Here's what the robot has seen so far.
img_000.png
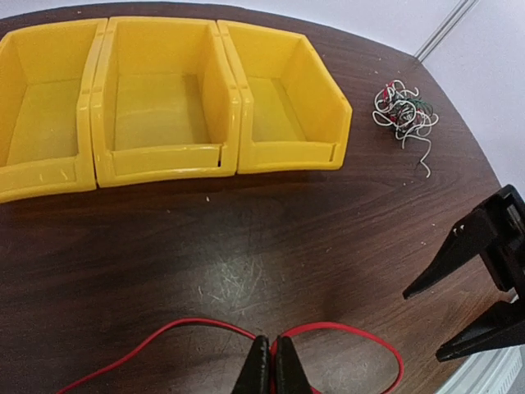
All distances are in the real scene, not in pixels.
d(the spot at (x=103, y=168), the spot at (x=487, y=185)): 71cm
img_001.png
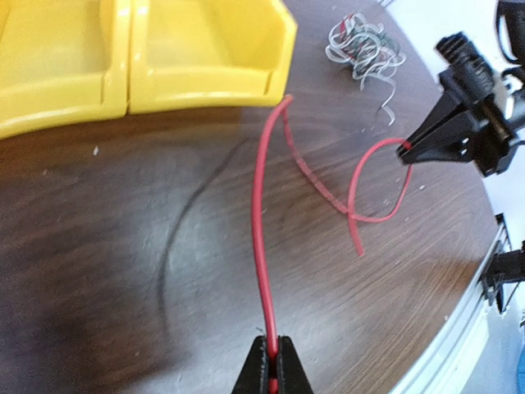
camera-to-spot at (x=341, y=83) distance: 33cm
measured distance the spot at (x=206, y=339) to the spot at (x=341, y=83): 32cm
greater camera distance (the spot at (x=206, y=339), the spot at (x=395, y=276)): the spot at (x=395, y=276)
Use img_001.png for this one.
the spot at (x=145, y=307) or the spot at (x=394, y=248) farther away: the spot at (x=394, y=248)
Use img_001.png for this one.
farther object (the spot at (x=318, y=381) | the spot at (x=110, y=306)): the spot at (x=318, y=381)
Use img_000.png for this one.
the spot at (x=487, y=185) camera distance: 51cm
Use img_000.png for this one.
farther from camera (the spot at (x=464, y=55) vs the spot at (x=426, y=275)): the spot at (x=464, y=55)
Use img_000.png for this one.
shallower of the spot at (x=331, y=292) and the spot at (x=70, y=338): the spot at (x=70, y=338)
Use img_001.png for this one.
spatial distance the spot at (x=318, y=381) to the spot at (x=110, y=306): 16cm
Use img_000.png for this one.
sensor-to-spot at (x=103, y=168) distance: 19cm
